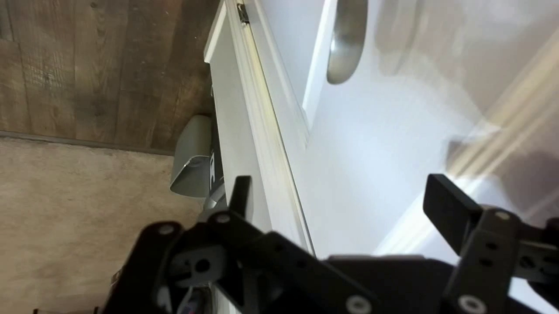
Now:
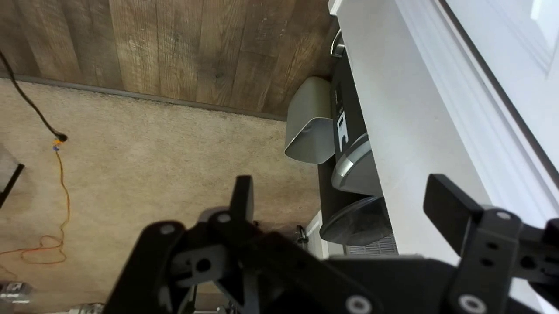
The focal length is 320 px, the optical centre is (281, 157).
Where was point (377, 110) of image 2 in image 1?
[229, 157]
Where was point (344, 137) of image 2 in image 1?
[212, 176]
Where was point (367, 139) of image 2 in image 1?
[223, 182]
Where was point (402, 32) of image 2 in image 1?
[242, 92]
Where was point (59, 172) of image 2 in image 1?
out of view
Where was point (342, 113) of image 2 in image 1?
[212, 154]
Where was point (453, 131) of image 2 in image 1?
[263, 182]
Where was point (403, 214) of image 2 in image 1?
hidden
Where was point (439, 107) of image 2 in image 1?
[258, 161]
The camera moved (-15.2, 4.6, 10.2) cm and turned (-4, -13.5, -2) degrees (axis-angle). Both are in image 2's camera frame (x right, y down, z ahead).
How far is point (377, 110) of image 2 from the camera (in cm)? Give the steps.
In image 1: (229, 157)
Lens distortion: small
Corrected for the turn = (229, 157) rotated by (4, 13.5, 2) degrees = (305, 134)
Disparity in x = 305 - 377 = -72 px
Pixels from centre = 305 - 281 = 24 px
Depth = (focal length × move right - pixels from centre × move ahead) / disparity = (320 × (-15.2) - 24 × 10.2) / (-72) = (-4864 - 244.8) / (-72) = -5108.8 / (-72) = 71.0 cm
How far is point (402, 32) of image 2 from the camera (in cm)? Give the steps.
In image 1: (242, 92)
Lens distortion: small
Corrected for the turn = (242, 92) rotated by (4, 13.5, 2) degrees = (320, 68)
Disparity in x = 320 - 402 = -82 px
Pixels from centre = 320 - 281 = 39 px
Depth = (focal length × move right - pixels from centre × move ahead) / disparity = (320 × (-15.2) - 39 × 10.2) / (-82) = (-4864 - 397.8) / (-82) = -5261.8 / (-82) = 64.2 cm
